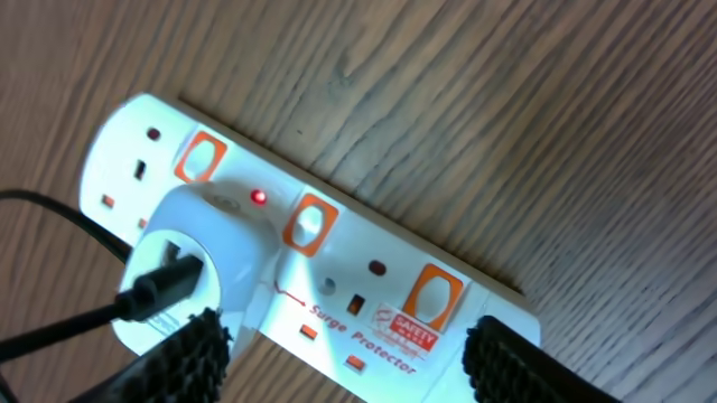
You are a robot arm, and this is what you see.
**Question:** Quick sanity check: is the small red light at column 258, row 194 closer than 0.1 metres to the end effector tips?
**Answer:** Yes

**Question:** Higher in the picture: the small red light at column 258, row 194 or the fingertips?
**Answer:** The small red light at column 258, row 194

